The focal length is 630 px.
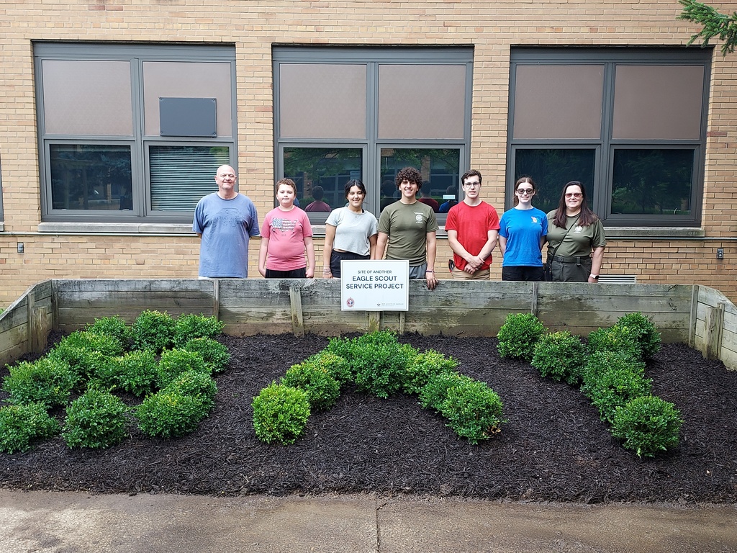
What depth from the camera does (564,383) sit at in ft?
17.6

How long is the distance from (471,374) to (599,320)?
5.69ft

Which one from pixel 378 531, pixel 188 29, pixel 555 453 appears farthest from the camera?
pixel 188 29

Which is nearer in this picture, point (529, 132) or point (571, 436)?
point (571, 436)

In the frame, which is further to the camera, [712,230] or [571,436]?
[712,230]

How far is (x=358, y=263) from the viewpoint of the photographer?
6133 millimetres

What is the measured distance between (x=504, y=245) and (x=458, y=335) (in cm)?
107

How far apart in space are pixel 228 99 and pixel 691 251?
692 centimetres

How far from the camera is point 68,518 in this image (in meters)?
3.61

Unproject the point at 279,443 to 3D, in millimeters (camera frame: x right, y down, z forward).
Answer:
(-606, 1141, 4301)

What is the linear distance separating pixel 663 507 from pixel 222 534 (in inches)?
103

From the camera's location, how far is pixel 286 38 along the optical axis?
28.7 ft

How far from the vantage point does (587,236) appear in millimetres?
6281

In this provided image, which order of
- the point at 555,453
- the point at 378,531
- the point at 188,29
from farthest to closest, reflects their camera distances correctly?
the point at 188,29
the point at 555,453
the point at 378,531

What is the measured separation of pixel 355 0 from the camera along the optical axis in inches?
341

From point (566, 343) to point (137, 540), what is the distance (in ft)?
12.0

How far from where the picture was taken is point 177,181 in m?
9.19

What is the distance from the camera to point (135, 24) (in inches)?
342

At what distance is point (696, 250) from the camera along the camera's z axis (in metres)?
8.97

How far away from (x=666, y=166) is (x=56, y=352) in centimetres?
822

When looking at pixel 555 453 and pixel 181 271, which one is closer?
pixel 555 453

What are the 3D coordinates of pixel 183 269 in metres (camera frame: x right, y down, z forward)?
(-2.63, -0.10, 9.00)

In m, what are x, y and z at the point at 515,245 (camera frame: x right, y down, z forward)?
(1.50, -0.32, 6.43)
